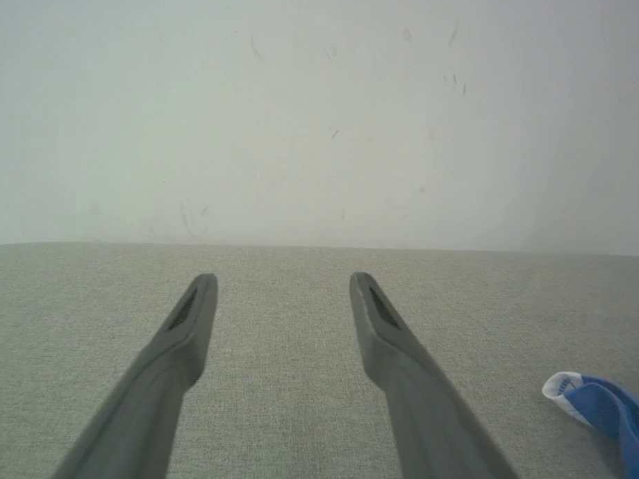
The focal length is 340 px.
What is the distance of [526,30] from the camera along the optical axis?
0.473 meters

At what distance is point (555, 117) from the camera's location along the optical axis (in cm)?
53.9

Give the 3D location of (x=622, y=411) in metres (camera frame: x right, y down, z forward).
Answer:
(0.165, 0.094, 0.192)

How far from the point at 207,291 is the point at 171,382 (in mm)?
27

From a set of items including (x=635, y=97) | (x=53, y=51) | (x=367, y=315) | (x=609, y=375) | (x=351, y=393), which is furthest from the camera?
(x=635, y=97)

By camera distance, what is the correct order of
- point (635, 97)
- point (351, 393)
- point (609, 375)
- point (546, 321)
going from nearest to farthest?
point (351, 393) → point (609, 375) → point (546, 321) → point (635, 97)

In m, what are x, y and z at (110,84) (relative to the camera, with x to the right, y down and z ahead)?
(-0.289, -0.215, 0.451)

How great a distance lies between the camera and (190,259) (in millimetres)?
385

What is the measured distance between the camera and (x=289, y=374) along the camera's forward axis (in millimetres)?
240

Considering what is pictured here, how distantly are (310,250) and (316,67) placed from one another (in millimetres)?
254

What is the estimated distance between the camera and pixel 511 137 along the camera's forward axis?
1.792 feet

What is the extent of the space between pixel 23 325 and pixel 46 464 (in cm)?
14.3

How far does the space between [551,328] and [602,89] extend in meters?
0.427

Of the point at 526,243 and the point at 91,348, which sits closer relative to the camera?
the point at 91,348

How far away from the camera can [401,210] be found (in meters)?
0.590

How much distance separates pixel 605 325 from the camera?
33.1 centimetres

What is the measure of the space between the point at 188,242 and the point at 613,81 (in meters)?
0.709

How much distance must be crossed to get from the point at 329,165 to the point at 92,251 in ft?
1.138

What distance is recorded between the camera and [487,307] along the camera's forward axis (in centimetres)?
34.0

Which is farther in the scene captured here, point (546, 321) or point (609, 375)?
point (546, 321)

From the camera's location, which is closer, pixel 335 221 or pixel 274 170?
pixel 274 170

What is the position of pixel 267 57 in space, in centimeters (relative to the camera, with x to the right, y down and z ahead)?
(-7.1, -24.5, 45.7)

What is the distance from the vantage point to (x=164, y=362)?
0.234 feet
